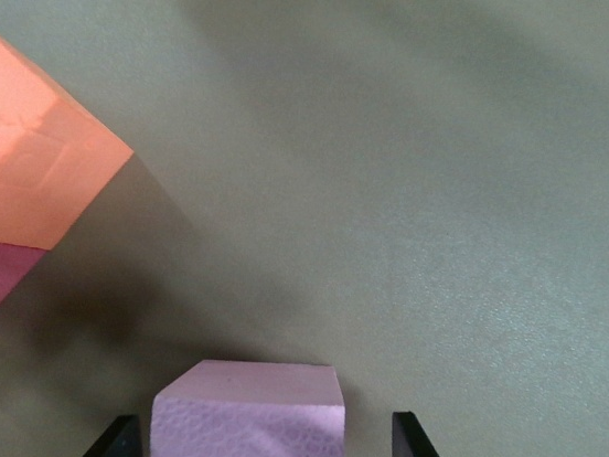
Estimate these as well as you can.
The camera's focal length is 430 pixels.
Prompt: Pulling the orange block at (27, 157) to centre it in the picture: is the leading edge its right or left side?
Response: Right

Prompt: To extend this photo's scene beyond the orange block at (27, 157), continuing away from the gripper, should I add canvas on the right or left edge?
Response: Left

